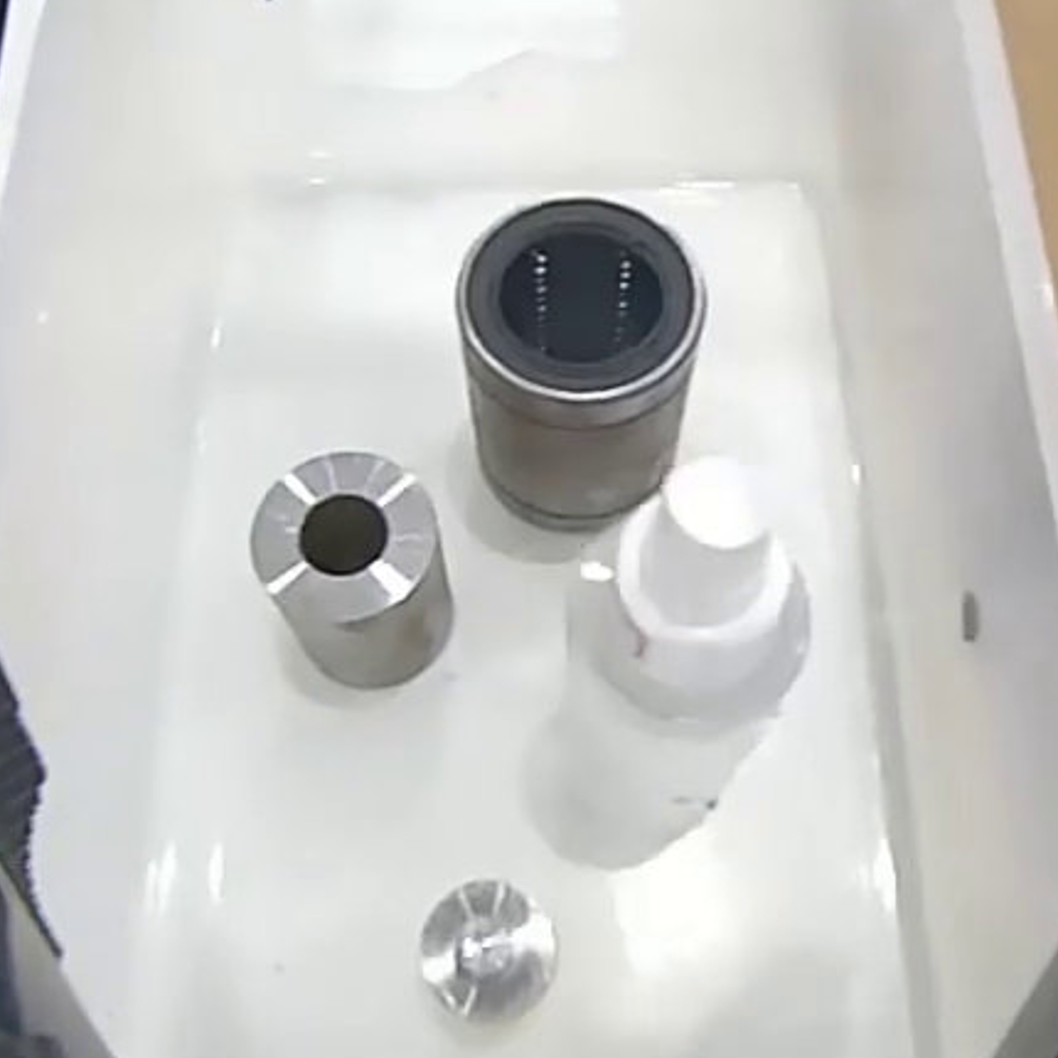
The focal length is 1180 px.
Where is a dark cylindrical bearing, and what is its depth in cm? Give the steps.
Position in the image: (576, 296)
Edge pixels: (580, 200), (580, 525)
Size in pixels = 525 - 200 = 325 px
Physical size ~ 7.4 cm
Depth = focal length * physical size / size in pixels = 1180 * 7.4 / 325 = 26.9 cm
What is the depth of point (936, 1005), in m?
0.25
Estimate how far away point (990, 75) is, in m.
0.23
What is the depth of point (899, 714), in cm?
27.7
